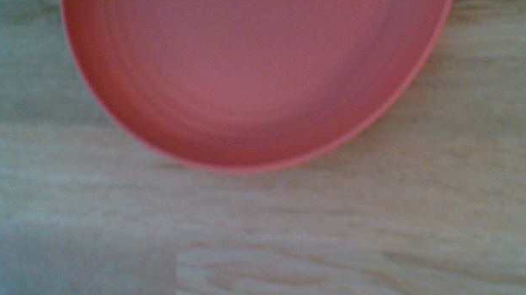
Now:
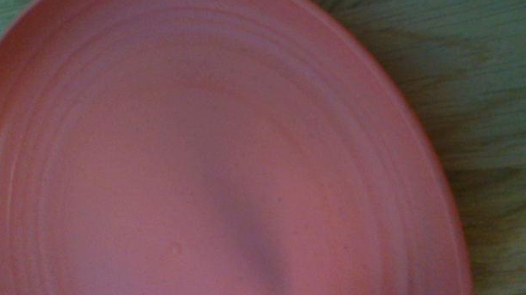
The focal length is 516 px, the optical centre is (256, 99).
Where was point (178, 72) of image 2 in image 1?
out of view
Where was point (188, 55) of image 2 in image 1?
out of view
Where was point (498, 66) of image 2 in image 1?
out of view
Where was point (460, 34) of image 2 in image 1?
out of view
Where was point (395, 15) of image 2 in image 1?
out of view
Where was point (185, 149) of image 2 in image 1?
out of view
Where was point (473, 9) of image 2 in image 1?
out of view
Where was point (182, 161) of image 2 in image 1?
out of view
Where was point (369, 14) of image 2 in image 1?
out of view
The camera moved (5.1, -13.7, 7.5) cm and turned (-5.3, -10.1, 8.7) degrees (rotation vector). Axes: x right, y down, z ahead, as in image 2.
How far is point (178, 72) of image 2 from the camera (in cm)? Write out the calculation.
Same point in image 1: out of view, so can't triangulate
Estimated depth ≈ 18.1 cm
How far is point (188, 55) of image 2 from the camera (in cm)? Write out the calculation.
Same point in image 1: out of view, so can't triangulate
Estimated depth ≈ 17.7 cm
